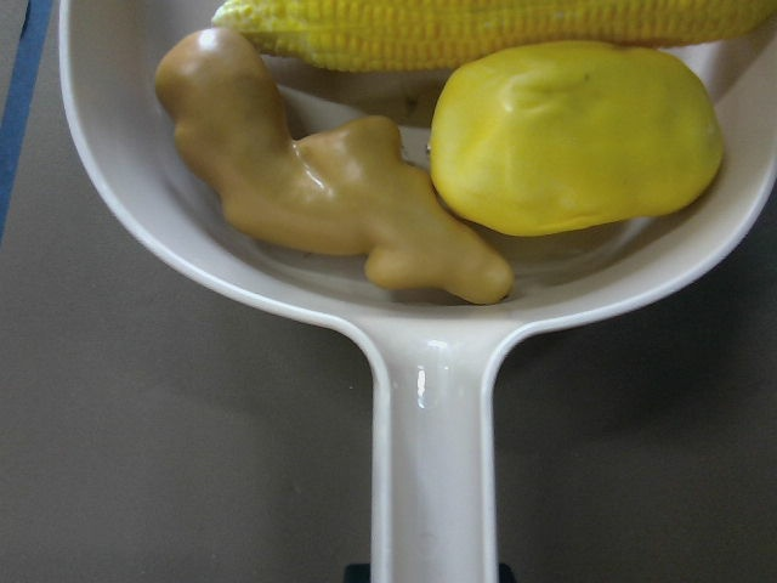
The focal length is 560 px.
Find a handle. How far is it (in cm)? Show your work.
Pixel: (432, 424)
Endpoints: (373, 452), (492, 452)
Size in the image = 492 - 373 = 119 px
Physical size ≈ 2.8 cm
Depth = focal length × physical size / size in the image = 560 × 2.8 / 119 = 13.2 cm
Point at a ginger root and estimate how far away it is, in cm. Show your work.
Pixel: (333, 193)
Endpoints: (155, 83), (510, 287)
Size in the image = √((510 - 155)² + (287 - 83)²) = 409 px
Physical size ≈ 12.8 cm
Depth = focal length × physical size / size in the image = 560 × 12.8 / 409 = 17.5 cm
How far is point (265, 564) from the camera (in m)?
0.21
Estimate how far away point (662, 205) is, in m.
0.17
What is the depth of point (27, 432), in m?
0.22
